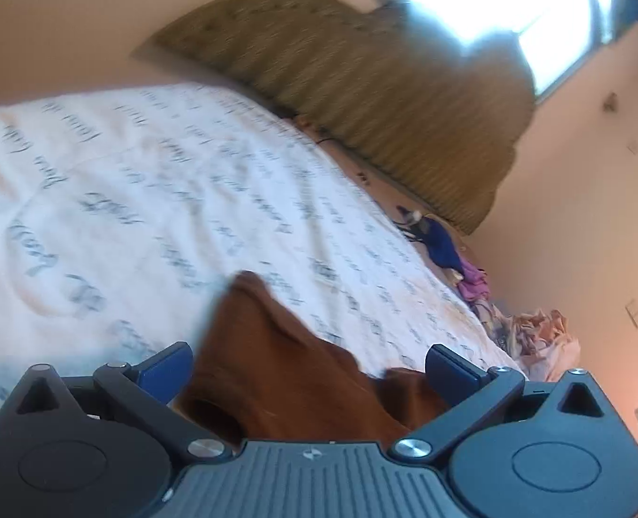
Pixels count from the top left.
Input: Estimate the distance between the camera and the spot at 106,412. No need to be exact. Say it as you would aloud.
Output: Seventy-eight millimetres.
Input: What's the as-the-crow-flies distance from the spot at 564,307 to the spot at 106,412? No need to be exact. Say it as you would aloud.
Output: Two thousand three hundred sixty millimetres.
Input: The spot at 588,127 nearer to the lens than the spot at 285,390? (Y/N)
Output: N.
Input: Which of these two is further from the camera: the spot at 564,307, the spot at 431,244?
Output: The spot at 564,307.
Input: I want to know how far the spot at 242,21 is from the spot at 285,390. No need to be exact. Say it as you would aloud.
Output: Seven hundred twenty-nine millimetres.
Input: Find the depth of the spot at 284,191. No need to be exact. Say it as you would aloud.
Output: Three hundred seventy-nine millimetres.
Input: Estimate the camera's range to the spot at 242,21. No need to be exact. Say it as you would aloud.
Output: Six hundred fifteen millimetres.
